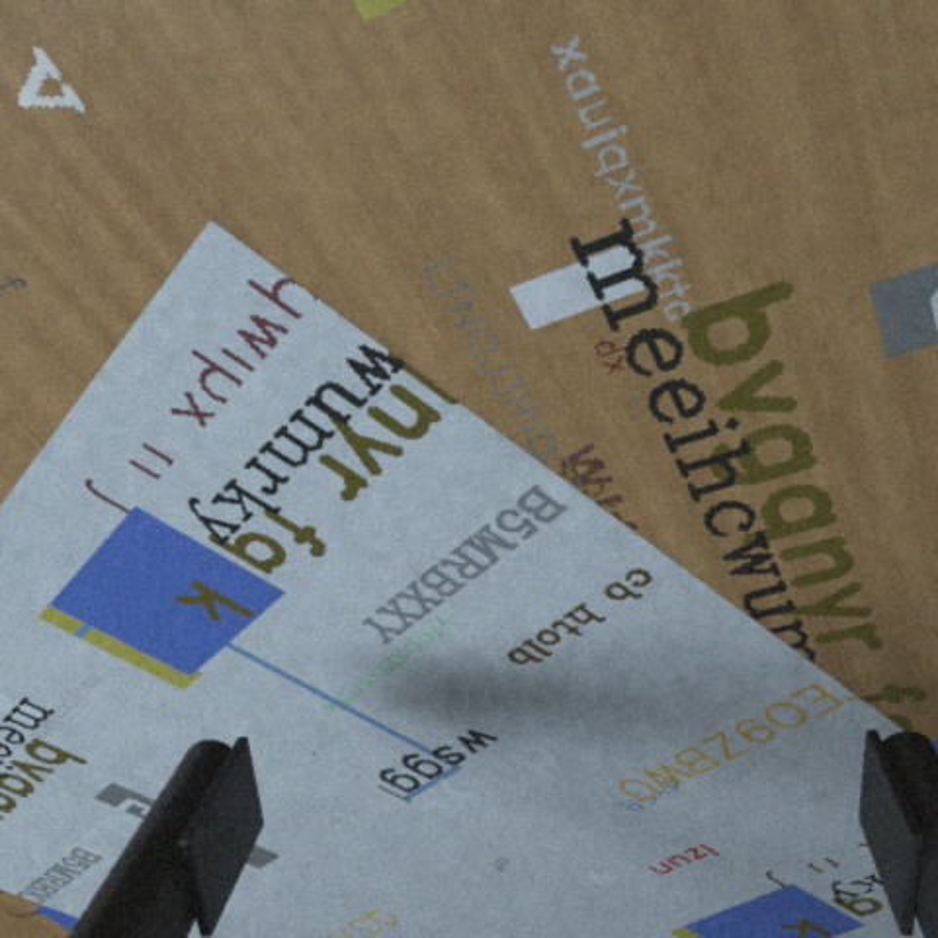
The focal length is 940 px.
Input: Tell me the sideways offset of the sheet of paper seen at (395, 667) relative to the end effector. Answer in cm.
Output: left by 3.1
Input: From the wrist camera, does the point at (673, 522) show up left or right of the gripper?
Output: right
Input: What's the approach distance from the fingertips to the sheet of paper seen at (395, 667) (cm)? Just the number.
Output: 2.7
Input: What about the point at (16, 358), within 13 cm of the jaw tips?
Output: yep
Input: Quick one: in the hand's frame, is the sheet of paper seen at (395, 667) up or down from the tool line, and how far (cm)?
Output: up by 0.2
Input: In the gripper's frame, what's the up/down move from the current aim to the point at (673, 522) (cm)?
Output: up by 3.9
